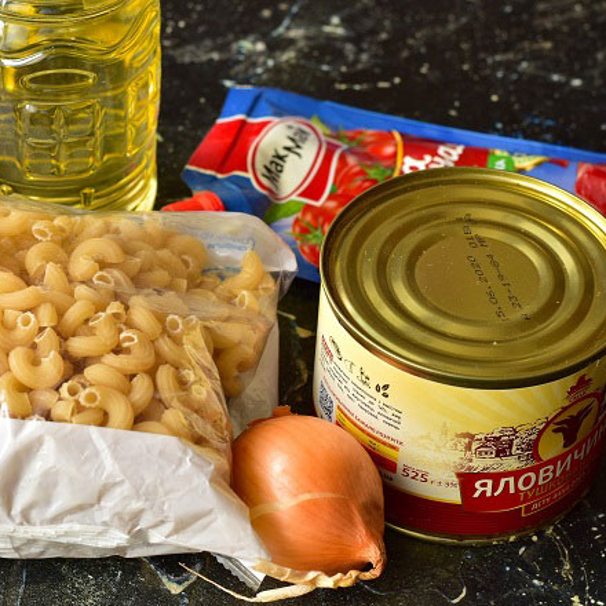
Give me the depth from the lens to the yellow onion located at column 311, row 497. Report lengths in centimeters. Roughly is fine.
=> 70
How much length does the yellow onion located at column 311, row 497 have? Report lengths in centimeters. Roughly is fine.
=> 6
